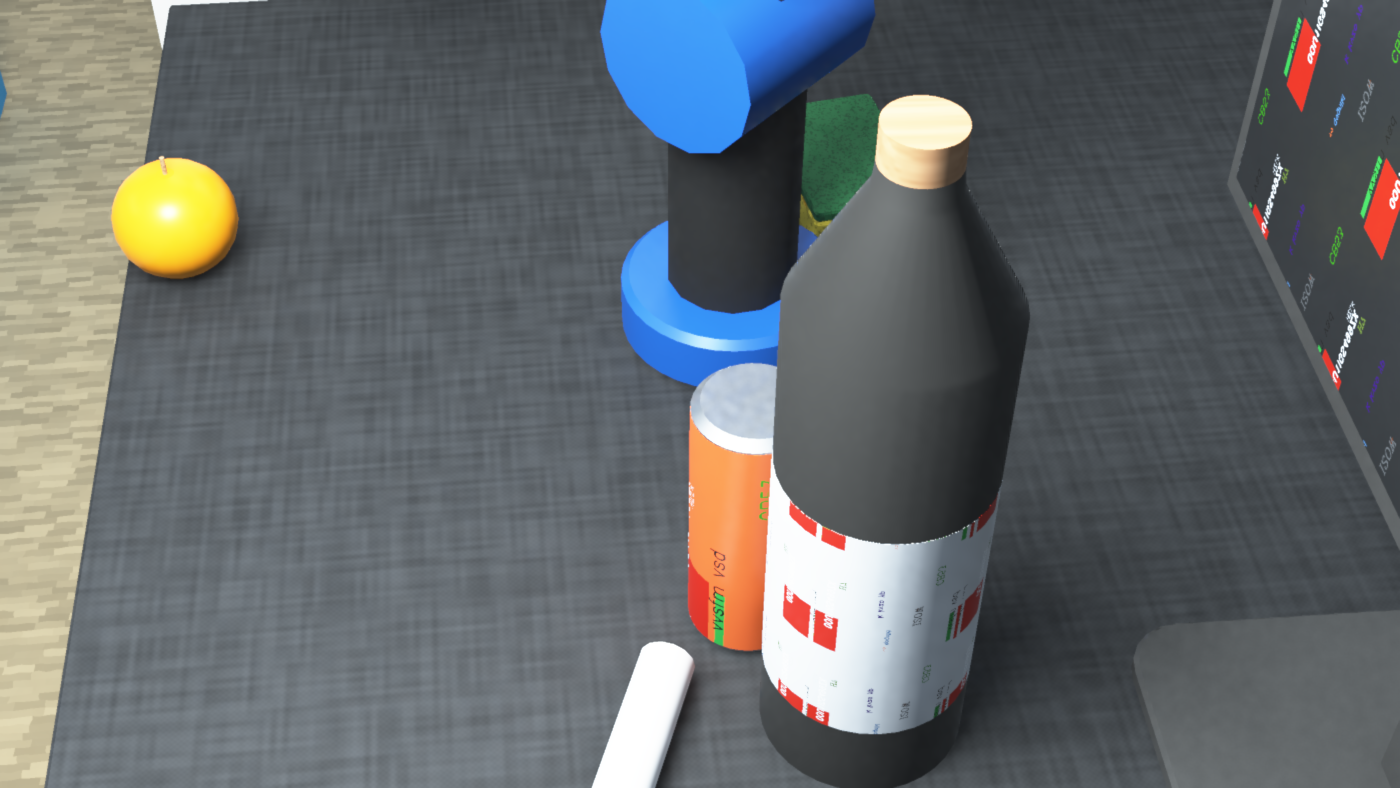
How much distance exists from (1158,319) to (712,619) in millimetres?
331

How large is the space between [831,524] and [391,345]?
0.376 m

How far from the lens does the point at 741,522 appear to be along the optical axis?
2.589 ft

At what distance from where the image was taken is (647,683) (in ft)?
2.648

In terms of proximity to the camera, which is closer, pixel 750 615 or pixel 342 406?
pixel 750 615

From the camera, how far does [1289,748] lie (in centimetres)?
80.5

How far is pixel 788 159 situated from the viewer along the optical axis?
91.3cm

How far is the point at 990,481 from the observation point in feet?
2.275

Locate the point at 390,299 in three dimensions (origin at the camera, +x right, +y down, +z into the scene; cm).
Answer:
(-16.7, -5.1, 102.4)

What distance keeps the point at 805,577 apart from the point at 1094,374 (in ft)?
1.051

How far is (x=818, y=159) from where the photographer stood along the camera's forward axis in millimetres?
1051

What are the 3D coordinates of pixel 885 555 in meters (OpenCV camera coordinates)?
(0.068, 0.059, 0.697)

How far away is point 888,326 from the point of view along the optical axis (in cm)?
63.4

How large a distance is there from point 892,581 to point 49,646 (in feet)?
4.304

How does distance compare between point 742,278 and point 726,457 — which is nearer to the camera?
point 726,457

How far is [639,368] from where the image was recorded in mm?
987

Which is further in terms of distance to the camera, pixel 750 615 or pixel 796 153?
pixel 796 153
